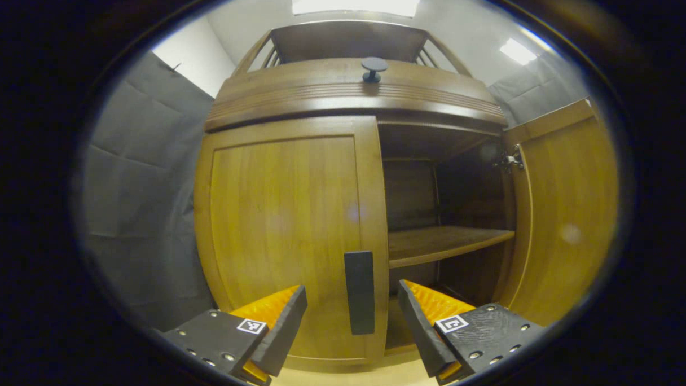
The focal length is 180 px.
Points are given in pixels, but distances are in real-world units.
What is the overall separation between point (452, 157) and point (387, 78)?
0.400 metres

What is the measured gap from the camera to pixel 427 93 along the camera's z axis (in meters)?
0.280

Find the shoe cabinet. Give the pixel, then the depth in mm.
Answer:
[352, 95], 274 mm

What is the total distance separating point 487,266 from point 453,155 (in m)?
0.415

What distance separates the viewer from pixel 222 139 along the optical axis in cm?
24.2

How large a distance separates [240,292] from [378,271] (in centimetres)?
23.0

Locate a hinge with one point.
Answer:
(510, 158)

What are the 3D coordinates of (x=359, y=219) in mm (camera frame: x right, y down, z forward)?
(23, 41, 244)

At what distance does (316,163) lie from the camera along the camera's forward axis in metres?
0.249

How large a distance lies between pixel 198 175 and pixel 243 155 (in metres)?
0.098

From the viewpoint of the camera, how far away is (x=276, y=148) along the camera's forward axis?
24.7 cm

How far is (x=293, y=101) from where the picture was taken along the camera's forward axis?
0.885 ft

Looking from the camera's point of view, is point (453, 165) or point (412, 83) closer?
point (412, 83)

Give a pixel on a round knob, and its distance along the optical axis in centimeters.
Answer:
(373,68), 24.4 centimeters

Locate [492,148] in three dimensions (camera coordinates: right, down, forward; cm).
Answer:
(37.3, -12.5, 32.2)

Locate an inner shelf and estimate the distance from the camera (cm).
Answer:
(442, 244), 28.9 cm

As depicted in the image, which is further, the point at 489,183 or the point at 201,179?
the point at 489,183

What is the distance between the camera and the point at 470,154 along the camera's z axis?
0.426 metres

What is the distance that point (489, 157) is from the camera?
34.0 centimetres

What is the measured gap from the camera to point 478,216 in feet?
1.336
